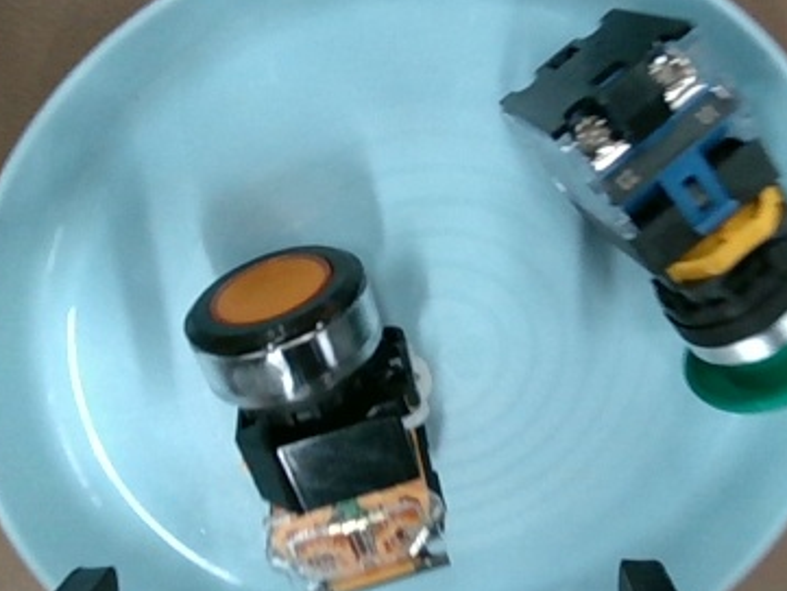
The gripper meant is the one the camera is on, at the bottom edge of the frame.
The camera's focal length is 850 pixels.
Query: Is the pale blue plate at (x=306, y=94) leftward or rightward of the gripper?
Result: left
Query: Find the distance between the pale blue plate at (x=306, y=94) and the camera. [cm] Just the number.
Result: 16.3
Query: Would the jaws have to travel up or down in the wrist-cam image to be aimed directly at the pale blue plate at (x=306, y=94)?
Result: up
